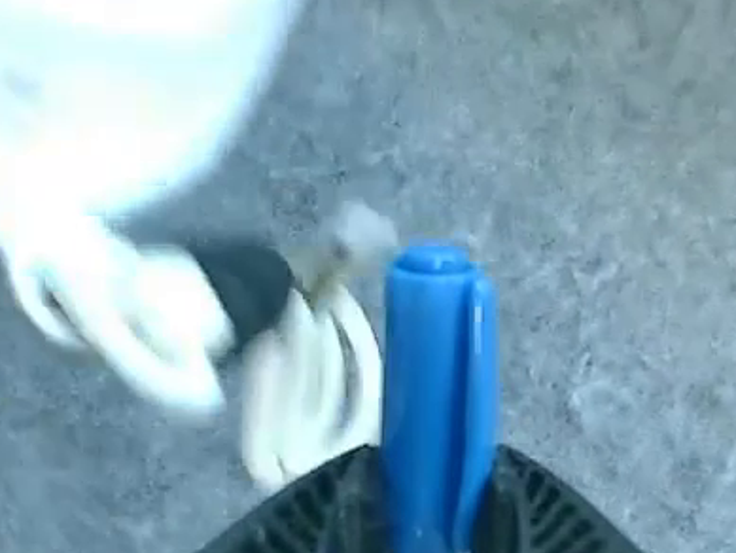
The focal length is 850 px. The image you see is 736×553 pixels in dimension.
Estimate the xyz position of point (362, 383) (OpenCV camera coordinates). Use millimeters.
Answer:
(-2, 31, 248)

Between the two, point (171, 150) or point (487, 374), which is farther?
point (171, 150)

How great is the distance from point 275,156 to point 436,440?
0.529 ft

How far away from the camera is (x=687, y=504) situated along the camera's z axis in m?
0.232

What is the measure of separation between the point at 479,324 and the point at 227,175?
16.3cm

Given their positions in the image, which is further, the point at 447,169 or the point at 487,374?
the point at 447,169

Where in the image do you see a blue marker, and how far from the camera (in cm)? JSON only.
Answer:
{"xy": [436, 385], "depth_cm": 11.5}

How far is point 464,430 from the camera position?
117 millimetres

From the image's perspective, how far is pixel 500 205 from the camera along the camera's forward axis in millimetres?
253

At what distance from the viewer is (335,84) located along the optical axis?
0.868ft

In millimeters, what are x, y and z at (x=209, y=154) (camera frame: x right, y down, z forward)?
(-47, -36, 264)

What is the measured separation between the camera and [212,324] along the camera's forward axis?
23.4 centimetres

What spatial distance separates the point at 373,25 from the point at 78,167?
97mm

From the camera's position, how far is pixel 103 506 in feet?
0.818

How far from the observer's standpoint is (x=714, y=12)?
257mm

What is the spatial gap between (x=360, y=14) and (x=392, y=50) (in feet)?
0.050

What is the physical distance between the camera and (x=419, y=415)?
0.382 feet
